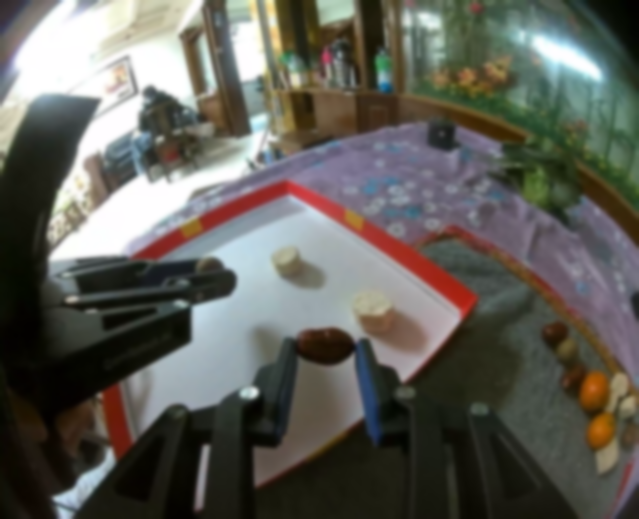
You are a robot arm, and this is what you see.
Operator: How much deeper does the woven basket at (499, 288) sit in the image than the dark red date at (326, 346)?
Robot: 7 cm
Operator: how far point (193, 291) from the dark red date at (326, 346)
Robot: 8 cm
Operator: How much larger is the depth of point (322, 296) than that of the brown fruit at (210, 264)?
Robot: 4 cm
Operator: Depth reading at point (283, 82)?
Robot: 145 cm
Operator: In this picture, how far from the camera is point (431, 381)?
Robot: 14 cm
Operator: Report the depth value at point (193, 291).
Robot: 12 cm
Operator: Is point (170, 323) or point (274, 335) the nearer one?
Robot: point (170, 323)
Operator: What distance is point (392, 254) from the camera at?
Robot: 20 cm
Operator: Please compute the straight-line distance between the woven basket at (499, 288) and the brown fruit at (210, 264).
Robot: 24 cm
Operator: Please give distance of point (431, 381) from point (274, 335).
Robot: 11 cm
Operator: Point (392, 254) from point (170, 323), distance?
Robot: 17 cm
